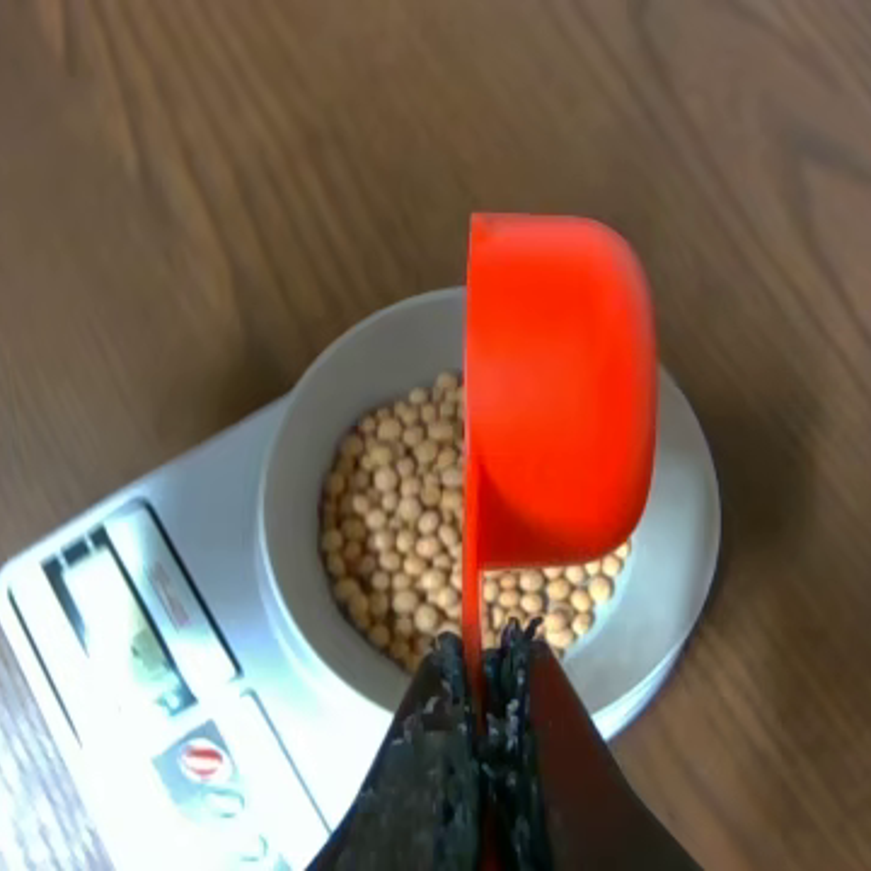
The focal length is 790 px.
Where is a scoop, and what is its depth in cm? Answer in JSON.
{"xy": [560, 315], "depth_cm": 10.1}
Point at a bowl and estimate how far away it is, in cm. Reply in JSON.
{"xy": [400, 349], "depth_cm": 22.8}
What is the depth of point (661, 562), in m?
0.215
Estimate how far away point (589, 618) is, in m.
0.230
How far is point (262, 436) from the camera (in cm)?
26.9
